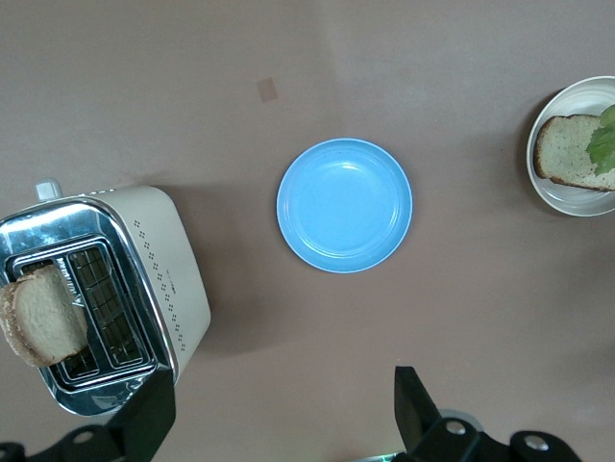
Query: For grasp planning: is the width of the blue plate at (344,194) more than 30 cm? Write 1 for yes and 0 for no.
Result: 0
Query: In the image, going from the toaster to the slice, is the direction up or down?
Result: down
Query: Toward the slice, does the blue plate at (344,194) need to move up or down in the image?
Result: down
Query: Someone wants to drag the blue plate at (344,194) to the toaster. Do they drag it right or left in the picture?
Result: left
